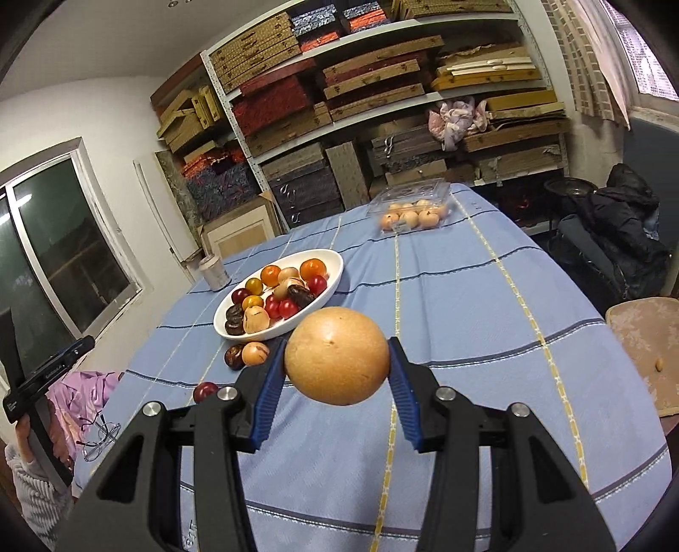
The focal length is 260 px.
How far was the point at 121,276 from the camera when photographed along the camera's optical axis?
3.984 feet

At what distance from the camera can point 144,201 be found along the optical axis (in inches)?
52.11

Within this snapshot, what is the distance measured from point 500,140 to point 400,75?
617mm

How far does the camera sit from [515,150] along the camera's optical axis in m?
1.03

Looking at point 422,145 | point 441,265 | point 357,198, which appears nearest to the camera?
point 441,265

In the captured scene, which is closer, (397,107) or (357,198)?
(397,107)

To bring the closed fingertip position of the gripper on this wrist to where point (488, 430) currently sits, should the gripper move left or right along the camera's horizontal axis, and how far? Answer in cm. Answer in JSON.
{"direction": "right", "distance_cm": 4.7}

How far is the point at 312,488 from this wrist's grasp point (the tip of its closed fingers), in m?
0.15

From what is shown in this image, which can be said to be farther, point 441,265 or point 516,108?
point 516,108

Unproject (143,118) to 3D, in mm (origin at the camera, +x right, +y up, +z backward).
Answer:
(-1442, 1212, -1271)

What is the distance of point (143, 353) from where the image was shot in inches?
19.88

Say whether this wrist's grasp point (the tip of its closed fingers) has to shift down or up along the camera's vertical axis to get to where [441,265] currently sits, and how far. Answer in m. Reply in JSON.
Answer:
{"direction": "up", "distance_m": 0.058}

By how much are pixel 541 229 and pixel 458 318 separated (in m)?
1.54

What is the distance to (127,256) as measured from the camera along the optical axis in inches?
48.57

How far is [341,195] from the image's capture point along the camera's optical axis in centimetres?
150.3

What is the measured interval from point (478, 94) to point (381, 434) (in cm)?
161.4

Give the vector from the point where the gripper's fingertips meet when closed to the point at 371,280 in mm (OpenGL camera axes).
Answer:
(58, 36, -292)

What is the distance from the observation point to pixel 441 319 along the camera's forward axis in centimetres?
29.0

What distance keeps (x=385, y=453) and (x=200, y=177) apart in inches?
77.09

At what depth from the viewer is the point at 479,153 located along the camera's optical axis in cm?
111.5

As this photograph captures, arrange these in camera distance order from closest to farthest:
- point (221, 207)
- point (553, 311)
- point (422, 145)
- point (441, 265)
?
point (553, 311), point (441, 265), point (422, 145), point (221, 207)

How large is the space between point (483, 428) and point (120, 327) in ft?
5.43

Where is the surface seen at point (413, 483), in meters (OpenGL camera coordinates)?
(0.060, -0.158, -0.150)

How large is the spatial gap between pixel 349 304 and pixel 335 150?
124.4 centimetres

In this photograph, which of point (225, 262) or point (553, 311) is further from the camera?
point (225, 262)

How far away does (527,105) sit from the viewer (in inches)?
33.86

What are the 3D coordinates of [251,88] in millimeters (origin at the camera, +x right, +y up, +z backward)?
(-441, 1004, -1050)
